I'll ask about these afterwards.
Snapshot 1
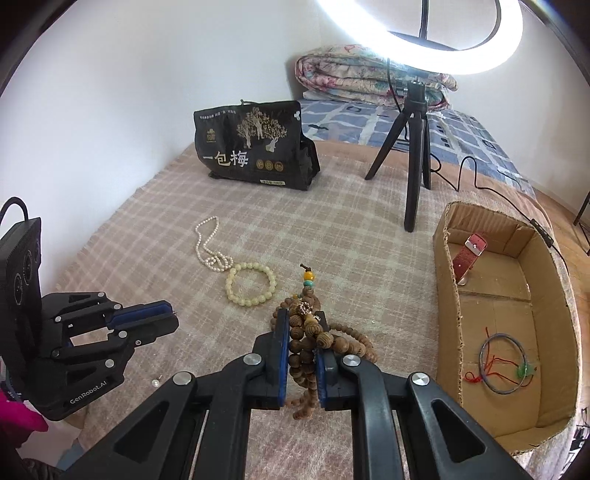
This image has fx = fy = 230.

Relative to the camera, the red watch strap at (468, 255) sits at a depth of 17.1 cm.
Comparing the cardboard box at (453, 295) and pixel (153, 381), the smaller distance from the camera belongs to the cardboard box at (453, 295).
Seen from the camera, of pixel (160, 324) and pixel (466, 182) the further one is pixel (466, 182).
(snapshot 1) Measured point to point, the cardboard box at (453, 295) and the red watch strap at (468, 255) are 5.6 cm apart.
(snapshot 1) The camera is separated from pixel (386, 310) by 21.0 cm.
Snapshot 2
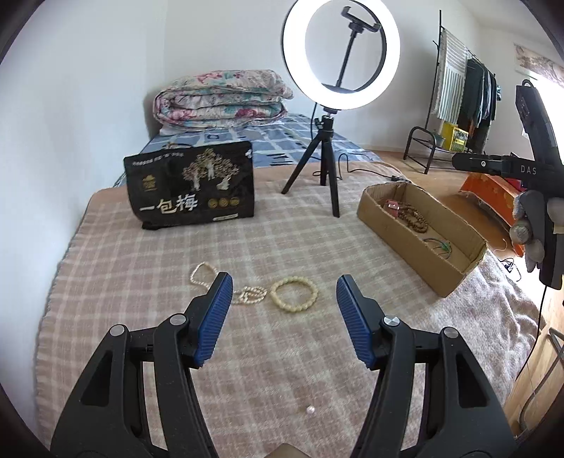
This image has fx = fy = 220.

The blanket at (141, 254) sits 31.1 cm from the camera.
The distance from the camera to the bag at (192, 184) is 35.3 cm.
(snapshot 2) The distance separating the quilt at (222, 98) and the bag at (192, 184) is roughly 83.9 cm.
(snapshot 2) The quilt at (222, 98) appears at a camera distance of 95.3 cm.
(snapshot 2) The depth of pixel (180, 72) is 110.3 cm.
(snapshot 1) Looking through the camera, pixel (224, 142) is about 35.6 cm away.
